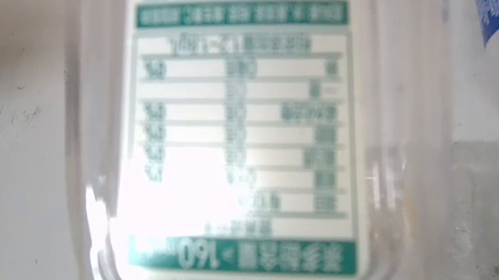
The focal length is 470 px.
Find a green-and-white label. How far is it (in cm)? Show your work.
Location: (241, 239)
Edges: (128, 24), (355, 24)
Size in pixels = 355 − 128 = 227 px
Physical size ≈ 3.7 cm
Distance = focal length × physical size / size in pixels = 470 × 3.7 / 227 = 7.7 cm
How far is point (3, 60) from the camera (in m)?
0.521
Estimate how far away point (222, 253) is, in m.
0.071
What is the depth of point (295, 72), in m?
0.071
